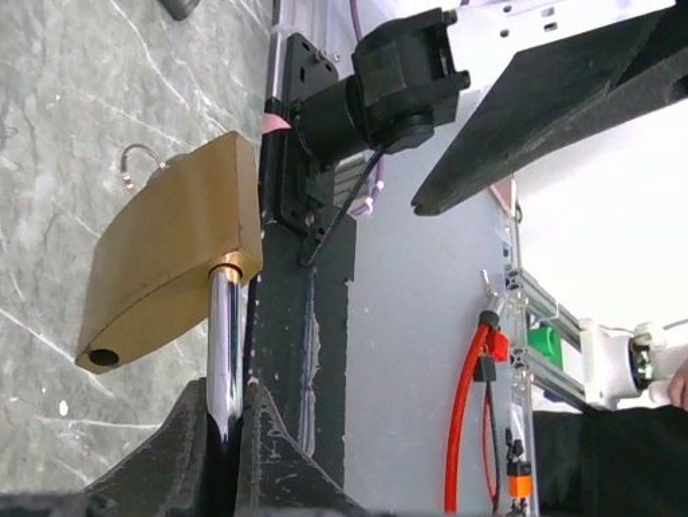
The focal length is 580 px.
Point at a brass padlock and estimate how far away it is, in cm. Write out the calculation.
Position in the image: (183, 231)
Edges: (80, 328), (257, 177)
Apparent span = sqrt((257 - 80)**2 + (328 - 177)**2) = 233 px
Physical span ~ 6.5 cm
Distance from the camera = focal length * physical span / apparent span = 580 * 6.5 / 233 = 16.2 cm
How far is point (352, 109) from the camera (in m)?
0.476
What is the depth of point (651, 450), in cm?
91.8
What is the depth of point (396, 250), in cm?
62.4
